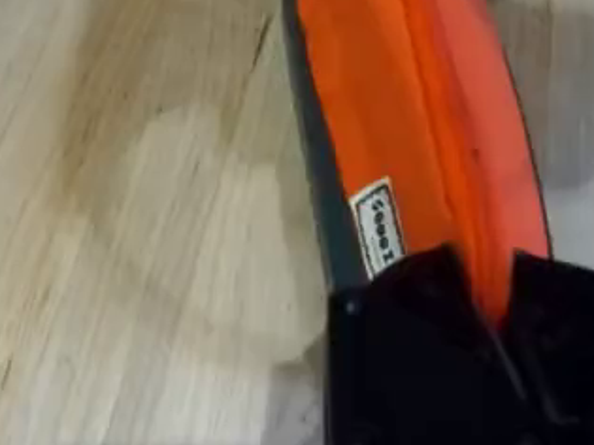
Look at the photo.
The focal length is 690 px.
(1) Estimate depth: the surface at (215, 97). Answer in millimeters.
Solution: 302 millimeters
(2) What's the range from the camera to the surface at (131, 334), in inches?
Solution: 10.1 inches
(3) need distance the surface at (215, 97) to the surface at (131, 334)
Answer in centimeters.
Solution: 10.9 centimeters
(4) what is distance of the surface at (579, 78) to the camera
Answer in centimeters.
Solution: 32.2 centimeters
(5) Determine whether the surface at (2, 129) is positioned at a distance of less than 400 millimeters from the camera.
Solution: Yep
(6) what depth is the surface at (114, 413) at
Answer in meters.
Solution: 0.246 meters
